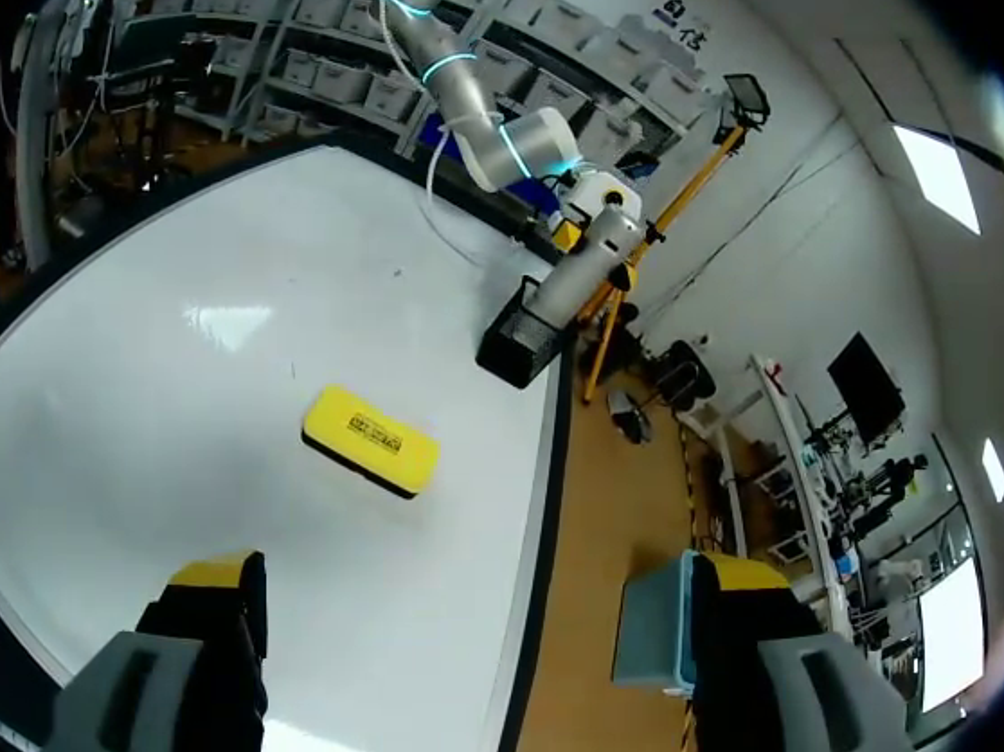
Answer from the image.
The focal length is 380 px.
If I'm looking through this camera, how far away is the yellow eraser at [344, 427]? roughly 288 millimetres
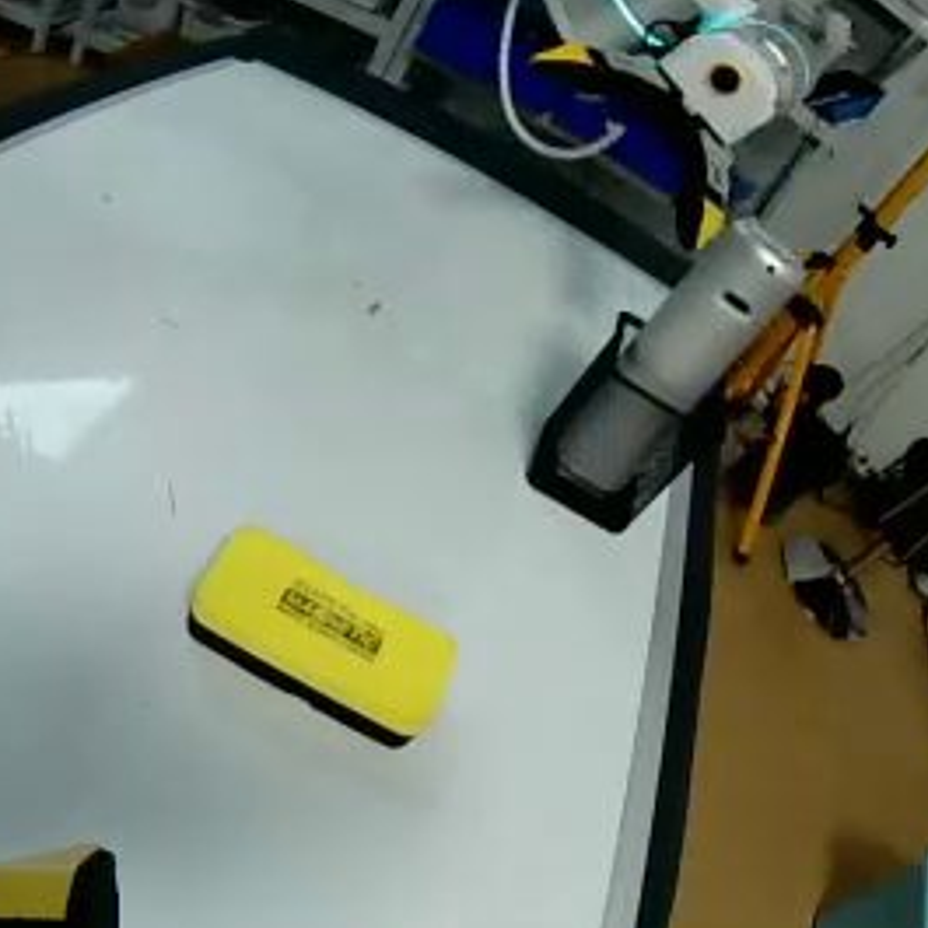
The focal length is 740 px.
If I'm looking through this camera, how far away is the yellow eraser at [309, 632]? roughly 290 millimetres
